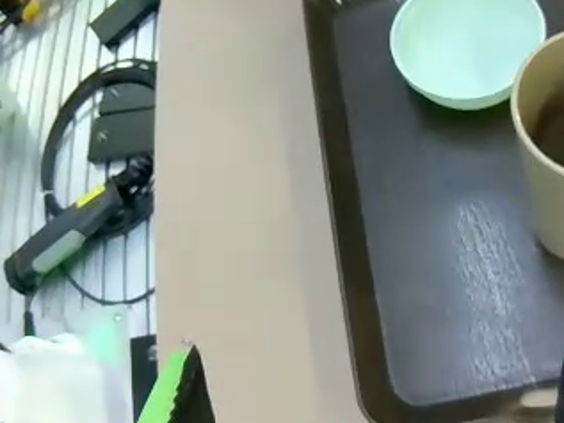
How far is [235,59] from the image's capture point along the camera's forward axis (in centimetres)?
57.9

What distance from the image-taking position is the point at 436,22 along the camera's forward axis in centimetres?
45.5

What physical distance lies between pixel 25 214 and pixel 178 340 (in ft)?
1.352

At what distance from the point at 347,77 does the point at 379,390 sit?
0.835 ft

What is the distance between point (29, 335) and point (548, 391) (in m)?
0.530

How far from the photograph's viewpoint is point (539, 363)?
0.389 metres

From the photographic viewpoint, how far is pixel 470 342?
1.347ft

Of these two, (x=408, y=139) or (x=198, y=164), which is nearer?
(x=408, y=139)

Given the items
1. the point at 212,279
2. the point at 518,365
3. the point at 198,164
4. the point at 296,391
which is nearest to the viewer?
the point at 518,365

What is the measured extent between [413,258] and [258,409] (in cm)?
15.5

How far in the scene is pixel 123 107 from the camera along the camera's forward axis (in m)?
0.788

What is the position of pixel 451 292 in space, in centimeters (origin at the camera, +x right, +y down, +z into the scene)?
(11.4, 5.6, 42.7)

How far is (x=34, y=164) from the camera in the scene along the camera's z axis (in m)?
0.831

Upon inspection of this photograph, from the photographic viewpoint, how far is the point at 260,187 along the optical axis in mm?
518

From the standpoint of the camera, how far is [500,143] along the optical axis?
452 mm

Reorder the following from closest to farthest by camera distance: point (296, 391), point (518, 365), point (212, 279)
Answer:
point (518, 365)
point (296, 391)
point (212, 279)

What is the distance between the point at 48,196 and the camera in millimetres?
790

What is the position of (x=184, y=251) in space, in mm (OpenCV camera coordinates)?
(-80, 33, 522)

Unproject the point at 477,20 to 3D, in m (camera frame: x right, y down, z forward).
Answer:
(0.142, -0.141, 0.446)

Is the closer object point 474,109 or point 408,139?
point 474,109

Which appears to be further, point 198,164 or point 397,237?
point 198,164

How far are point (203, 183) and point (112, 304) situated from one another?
242mm

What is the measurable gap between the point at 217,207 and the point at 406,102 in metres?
0.173
